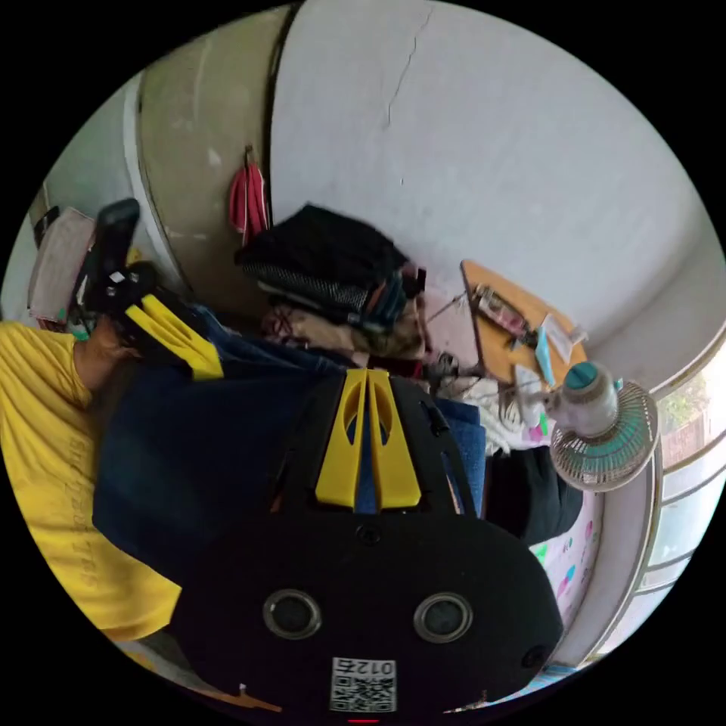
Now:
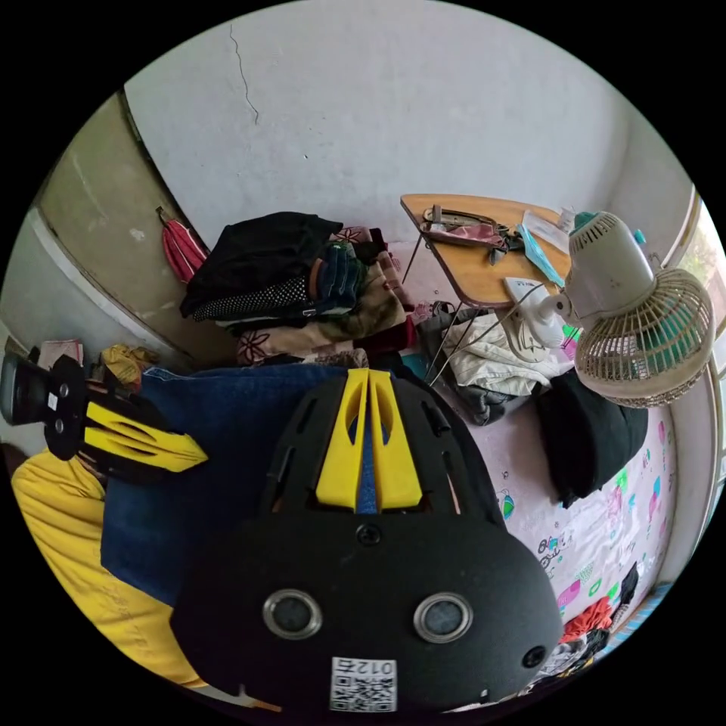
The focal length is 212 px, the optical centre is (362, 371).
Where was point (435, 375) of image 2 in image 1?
hidden
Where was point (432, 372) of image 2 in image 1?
hidden
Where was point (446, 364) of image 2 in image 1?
hidden
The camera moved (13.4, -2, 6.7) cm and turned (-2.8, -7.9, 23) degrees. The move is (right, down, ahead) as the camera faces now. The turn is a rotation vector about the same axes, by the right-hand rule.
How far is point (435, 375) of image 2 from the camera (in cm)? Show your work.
Same point in image 1: hidden, so can't triangulate
Depth ≈ 70.0 cm
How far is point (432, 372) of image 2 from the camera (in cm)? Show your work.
Same point in image 1: hidden, so can't triangulate
Depth ≈ 70.9 cm
